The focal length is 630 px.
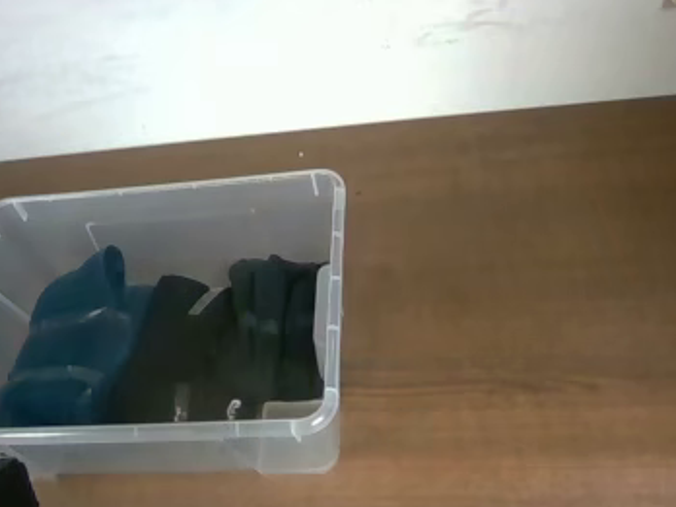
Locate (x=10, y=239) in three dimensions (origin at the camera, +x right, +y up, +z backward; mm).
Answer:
(-357, 15, -683)

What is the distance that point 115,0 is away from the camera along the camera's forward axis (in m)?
0.76

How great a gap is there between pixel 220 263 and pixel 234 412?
19.8cm

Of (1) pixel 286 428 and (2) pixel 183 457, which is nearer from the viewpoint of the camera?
(1) pixel 286 428

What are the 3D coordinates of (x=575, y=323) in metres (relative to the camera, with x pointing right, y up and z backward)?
(0.241, -0.071, -0.637)

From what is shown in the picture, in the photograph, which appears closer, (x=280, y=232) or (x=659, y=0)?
(x=280, y=232)

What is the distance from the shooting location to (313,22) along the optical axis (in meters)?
0.77

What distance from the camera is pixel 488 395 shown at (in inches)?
23.61

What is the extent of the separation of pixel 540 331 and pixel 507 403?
3.51 inches

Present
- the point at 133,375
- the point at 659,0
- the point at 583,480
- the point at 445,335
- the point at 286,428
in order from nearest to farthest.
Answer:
the point at 286,428 → the point at 583,480 → the point at 133,375 → the point at 445,335 → the point at 659,0

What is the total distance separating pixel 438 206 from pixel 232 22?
33.9 cm

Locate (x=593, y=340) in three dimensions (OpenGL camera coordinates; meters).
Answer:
(0.253, -0.087, -0.623)

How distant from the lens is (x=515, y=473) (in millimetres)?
551

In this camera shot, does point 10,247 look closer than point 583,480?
No

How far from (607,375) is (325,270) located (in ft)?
0.94

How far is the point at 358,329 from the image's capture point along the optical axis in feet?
2.20

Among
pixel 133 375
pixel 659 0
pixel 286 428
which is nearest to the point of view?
pixel 286 428

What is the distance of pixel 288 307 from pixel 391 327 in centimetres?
11.4

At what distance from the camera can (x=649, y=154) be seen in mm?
777

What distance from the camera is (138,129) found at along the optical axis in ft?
2.97

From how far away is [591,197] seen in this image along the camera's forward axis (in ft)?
2.44

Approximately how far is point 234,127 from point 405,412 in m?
0.49

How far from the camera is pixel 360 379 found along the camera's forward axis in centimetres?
62.9
